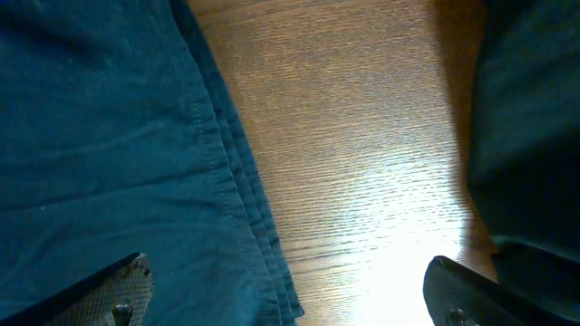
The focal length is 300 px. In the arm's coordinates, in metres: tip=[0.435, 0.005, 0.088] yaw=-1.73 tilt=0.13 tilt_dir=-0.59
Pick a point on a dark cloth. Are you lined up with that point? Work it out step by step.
Dark cloth: at (524, 154)
Going straight down, the gripper lands at: (279, 170)
Offset right in the image ≈ 0.134 m
Offset up in the image ≈ 0.019 m
Image right, in the arm's axes = (cos(yaw), sin(yaw)) = (cos(-1.73), sin(-1.73)) = (-0.159, -0.987)
Image up, in the arm's axes = (-sin(yaw), cos(yaw)) = (0.987, -0.159)
Move = offset right × image right + offset up × image up = 0.134 × (-0.159, -0.987) + 0.019 × (0.987, -0.159) = (-0.003, -0.135) m
Goal = tip + move = (0.435, 0.005) + (-0.003, -0.135) = (0.432, -0.130) m
Distance to move = √((-0.003)² + (-0.135)²) = 0.135 m
Lined up (within 0.02 m)? 0.135 ≥ 0.02, so no
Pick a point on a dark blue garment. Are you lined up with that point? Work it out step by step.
Dark blue garment: at (130, 177)
Going straight down, the gripper lands at: (279, 170)
Offset right in the image ≈ -0.094 m
Offset up in the image ≈ -0.005 m
Image right, in the arm's axes = (cos(yaw), sin(yaw)) = (cos(-1.73), sin(-1.73)) = (-0.159, -0.987)
Image up, in the arm's axes = (-sin(yaw), cos(yaw)) = (0.987, -0.159)
Move = offset right × image right + offset up × image up = -0.094 × (-0.159, -0.987) + (-0.005) × (0.987, -0.159) = (0.010, 0.094) m
Goal = tip + move = (0.435, 0.005) + (0.010, 0.094) = (0.445, 0.099) m
Distance to move = √(0.010² + 0.094²) = 0.095 m
Lined up (within 0.02 m)? 0.095 ≥ 0.02, so no
